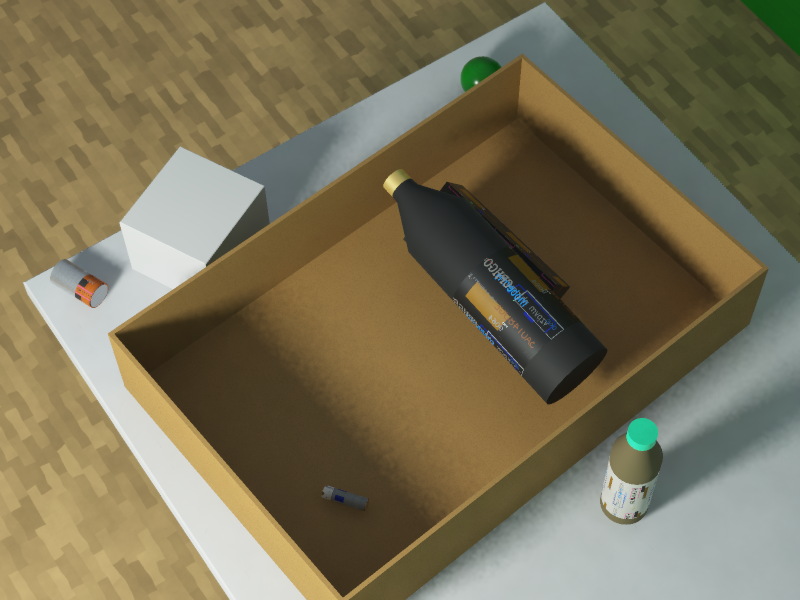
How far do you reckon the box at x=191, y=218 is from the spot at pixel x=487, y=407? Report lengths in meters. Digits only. 0.40
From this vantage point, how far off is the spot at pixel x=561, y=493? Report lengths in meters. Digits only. 1.75
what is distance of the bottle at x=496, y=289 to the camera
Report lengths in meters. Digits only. 1.73
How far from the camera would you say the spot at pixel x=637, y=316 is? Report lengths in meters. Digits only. 1.86
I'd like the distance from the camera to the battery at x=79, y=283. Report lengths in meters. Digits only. 1.86
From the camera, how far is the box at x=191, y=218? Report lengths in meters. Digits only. 1.82
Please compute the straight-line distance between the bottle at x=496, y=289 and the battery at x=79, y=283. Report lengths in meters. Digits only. 0.49
